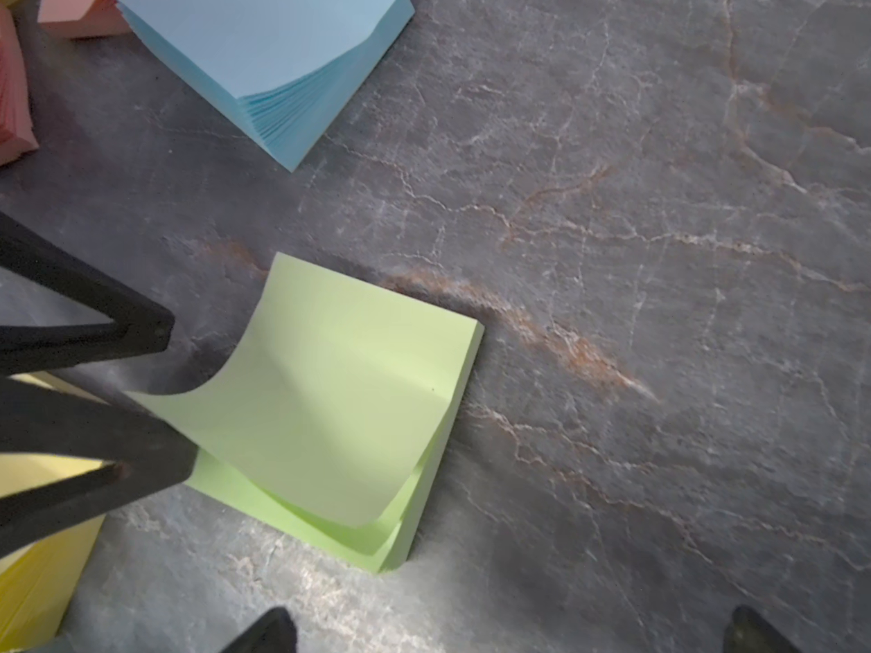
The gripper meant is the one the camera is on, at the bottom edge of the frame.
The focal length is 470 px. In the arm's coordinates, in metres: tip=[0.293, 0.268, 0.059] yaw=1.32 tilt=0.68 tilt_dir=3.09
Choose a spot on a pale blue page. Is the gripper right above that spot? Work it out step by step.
Pale blue page: pixel (258, 25)
Spot straight below the gripper: (531, 587)
Gap right in the picture ≈ -0.096 m
Gap up in the picture ≈ 0.178 m
Picture right, in the arm's axes = (cos(yaw), sin(yaw)) = (cos(1.32), sin(1.32)) = (0.248, 0.969)
Picture up, in the arm's axes = (-sin(yaw), cos(yaw)) = (-0.969, 0.248)
Move = gap right * picture right + gap up * picture up = -0.096 * (0.248, 0.969) + 0.178 * (-0.969, 0.248) = (-0.196, -0.049) m
New position = tip + move = (0.293, 0.268) + (-0.196, -0.049) = (0.097, 0.219) m
Distance to move = sqrt((-0.196)^2 + (-0.049)^2) = 0.202 m
Lined up (within 0.02 m)? 0.202 >= 0.02, so no
